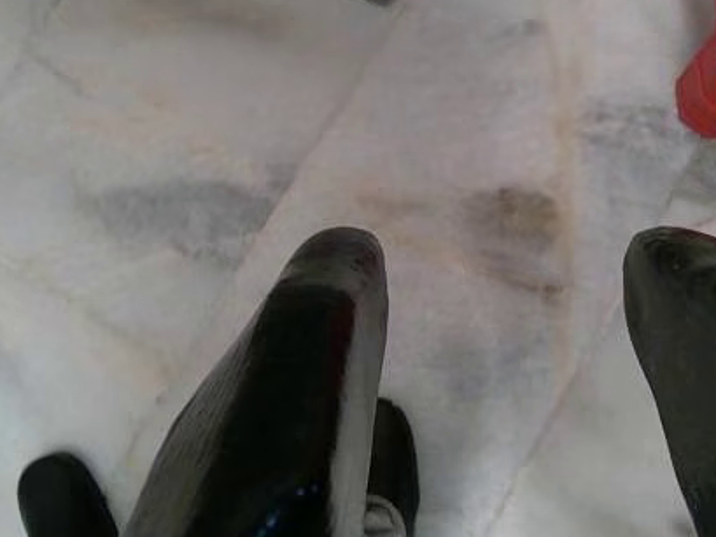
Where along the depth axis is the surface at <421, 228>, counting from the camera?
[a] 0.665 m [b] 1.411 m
[a]

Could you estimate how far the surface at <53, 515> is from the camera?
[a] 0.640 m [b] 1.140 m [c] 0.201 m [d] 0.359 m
[a]

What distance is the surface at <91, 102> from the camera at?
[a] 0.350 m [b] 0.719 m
[b]

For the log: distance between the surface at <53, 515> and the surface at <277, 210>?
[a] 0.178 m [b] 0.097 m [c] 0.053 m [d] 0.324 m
[d]

